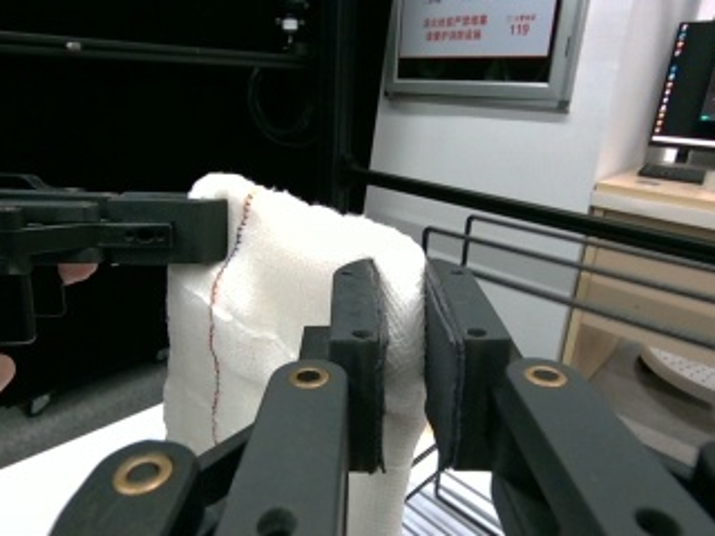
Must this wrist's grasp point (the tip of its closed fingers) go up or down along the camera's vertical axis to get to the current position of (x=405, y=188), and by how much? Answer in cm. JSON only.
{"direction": "up", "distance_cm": 23.0}

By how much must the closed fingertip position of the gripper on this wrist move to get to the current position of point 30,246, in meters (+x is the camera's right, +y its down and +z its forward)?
(-0.109, -0.013, 0.035)

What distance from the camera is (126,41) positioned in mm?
1160

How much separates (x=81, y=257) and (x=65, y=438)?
4.986ft

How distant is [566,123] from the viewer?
1305 millimetres

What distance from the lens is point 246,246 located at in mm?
173

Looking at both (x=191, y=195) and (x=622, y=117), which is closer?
(x=191, y=195)

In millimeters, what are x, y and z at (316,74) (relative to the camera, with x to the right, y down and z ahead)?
(-126, -590, 1477)

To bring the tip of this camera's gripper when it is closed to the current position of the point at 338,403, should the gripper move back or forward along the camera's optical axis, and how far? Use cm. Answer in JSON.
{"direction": "back", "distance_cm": 5.1}

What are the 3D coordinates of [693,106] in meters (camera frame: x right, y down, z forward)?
(1.007, -0.485, 1.444)

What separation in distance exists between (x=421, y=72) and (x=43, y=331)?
55.55 inches

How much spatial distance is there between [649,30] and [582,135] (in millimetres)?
329

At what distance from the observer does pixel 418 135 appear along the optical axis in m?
1.643

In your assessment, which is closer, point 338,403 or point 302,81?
point 338,403

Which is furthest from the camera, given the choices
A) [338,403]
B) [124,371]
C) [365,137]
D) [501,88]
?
[124,371]

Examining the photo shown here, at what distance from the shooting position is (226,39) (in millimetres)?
1342

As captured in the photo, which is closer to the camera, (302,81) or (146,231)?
(146,231)

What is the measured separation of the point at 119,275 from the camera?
1.547 m

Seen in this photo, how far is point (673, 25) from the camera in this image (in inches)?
55.76

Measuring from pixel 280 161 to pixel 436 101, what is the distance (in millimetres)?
546

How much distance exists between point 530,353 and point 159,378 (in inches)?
49.53

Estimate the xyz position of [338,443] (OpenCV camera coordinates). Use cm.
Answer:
(-0.2, 2.0, 5.5)

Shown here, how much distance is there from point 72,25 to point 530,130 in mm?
1177

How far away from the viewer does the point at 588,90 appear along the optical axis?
4.095 ft

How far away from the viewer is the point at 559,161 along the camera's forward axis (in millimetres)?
1338

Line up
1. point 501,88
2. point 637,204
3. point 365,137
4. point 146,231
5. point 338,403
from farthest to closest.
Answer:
point 365,137 > point 501,88 > point 637,204 > point 146,231 > point 338,403

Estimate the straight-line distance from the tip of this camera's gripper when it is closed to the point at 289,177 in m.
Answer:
1.594
